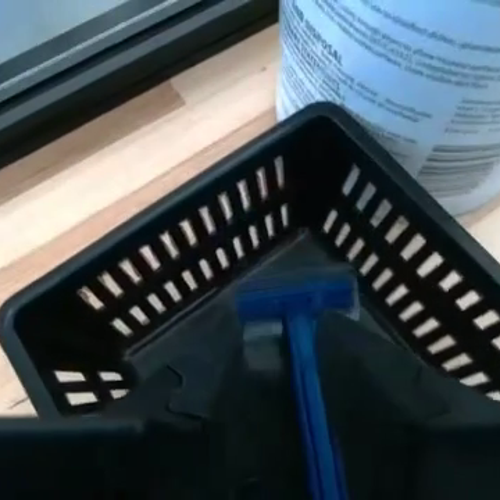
[INFO] tool tip to the black slotted plastic basket located at column 209, row 290 along axis: 5 cm.
[INFO] end effector lateral offset to the white canister located at column 460, row 70: 4 cm right.
[INFO] gripper tip distance to the dark blue razor located at column 300, row 363: 4 cm.
